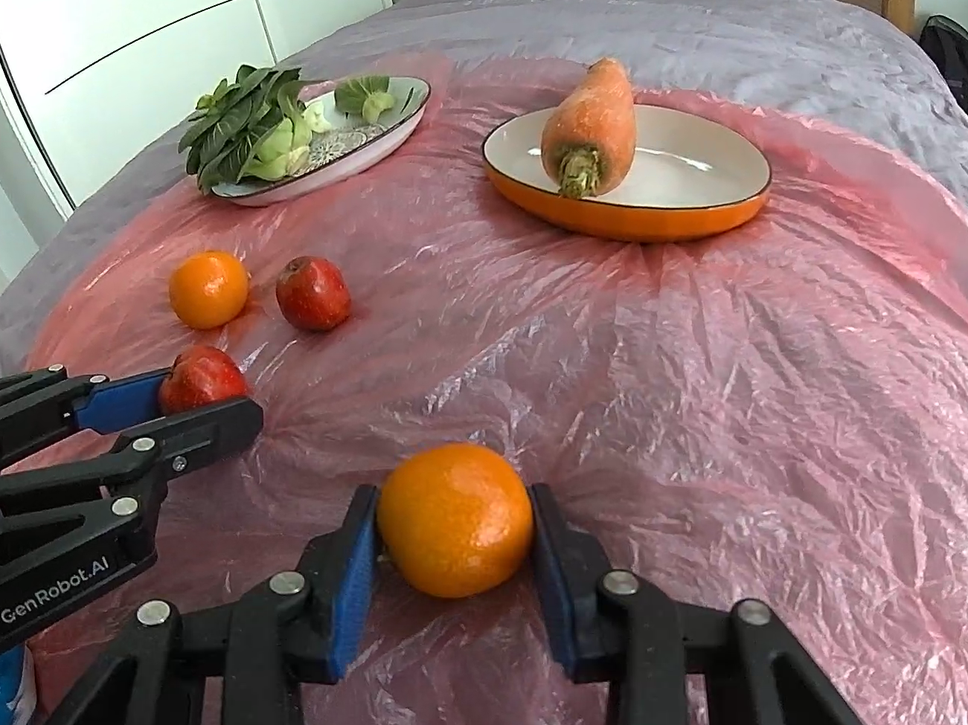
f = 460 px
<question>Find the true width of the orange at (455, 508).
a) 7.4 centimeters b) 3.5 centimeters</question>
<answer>b)</answer>
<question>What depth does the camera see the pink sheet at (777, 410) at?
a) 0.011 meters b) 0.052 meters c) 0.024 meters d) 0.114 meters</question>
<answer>d)</answer>
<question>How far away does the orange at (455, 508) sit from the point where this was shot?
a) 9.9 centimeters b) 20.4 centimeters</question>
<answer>a)</answer>
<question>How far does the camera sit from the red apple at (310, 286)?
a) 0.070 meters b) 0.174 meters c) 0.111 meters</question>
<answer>b)</answer>
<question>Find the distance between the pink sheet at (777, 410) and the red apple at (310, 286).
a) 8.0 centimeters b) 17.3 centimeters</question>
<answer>b)</answer>
